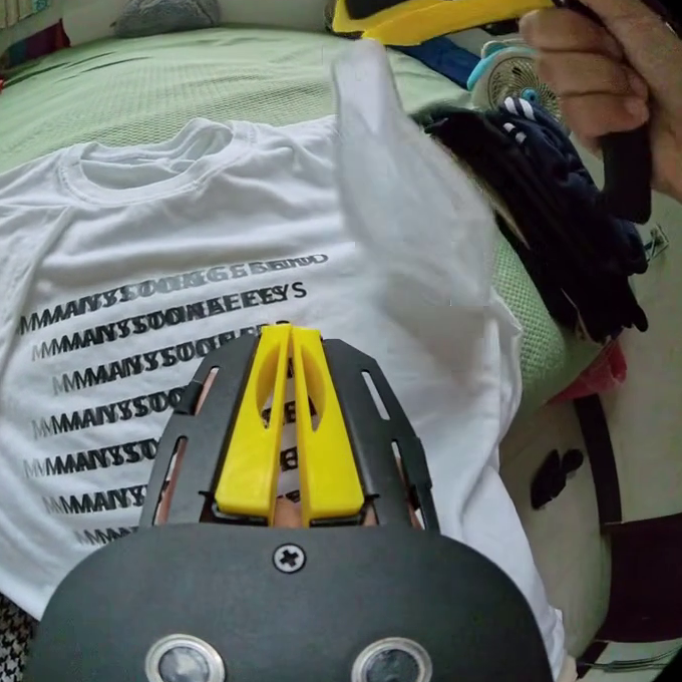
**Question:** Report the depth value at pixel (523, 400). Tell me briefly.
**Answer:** Along the camera's viewing axis, pixel (523, 400) is 30.3 centimeters out.

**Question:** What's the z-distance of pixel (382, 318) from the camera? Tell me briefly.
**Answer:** The camera sees pixel (382, 318) at a depth of 23.7 centimeters.

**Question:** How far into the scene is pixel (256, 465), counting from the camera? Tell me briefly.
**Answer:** The camera is separated from pixel (256, 465) by 6.7 centimeters.

